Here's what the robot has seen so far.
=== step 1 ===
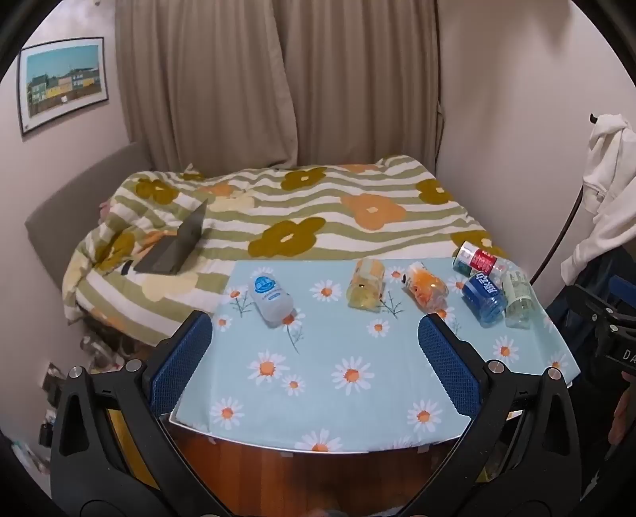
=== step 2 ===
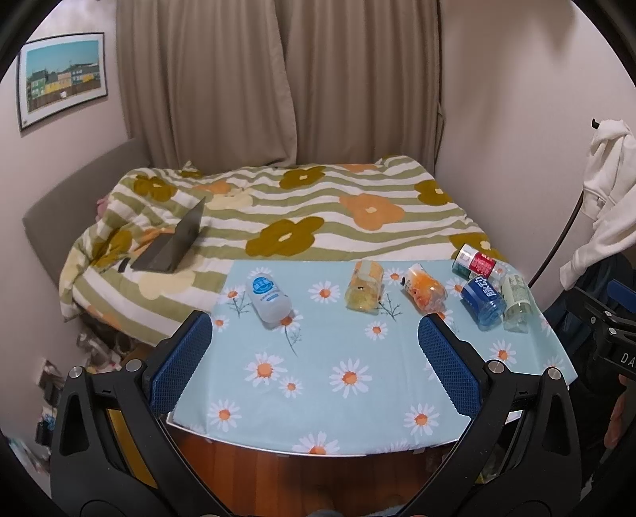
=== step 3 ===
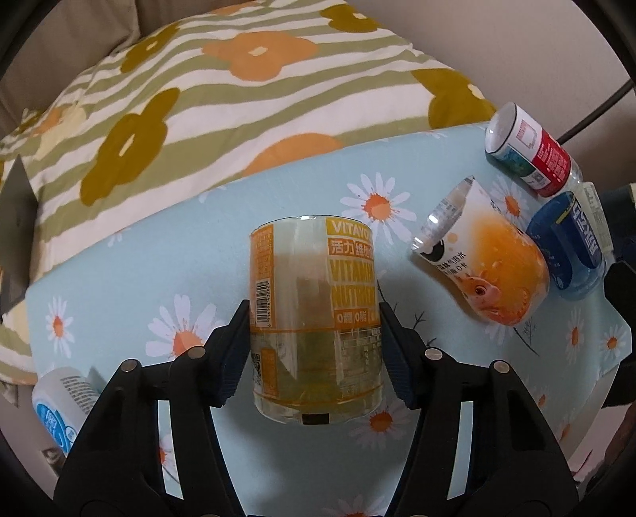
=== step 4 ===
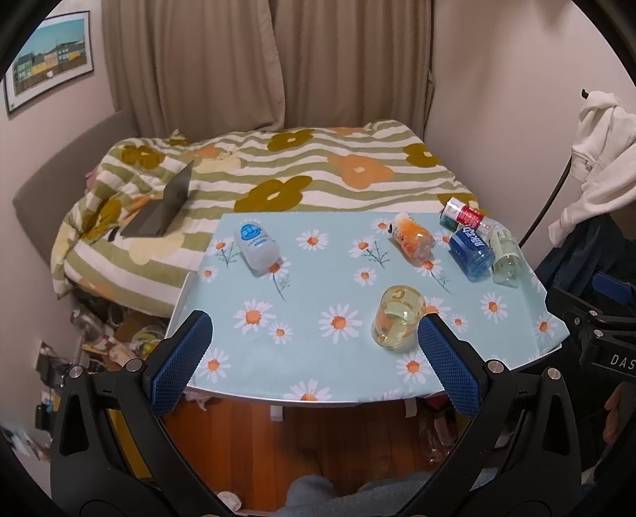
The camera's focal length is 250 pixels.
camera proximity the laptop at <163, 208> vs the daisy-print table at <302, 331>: daisy-print table
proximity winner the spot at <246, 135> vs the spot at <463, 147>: spot at <463, 147>
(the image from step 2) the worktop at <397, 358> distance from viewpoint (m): 0.35
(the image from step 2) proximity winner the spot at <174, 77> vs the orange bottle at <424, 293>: orange bottle at <424, 293>
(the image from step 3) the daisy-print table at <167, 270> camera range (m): 0.14
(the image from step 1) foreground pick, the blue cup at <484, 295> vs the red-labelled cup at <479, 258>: blue cup
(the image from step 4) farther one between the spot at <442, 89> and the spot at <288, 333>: spot at <442, 89>
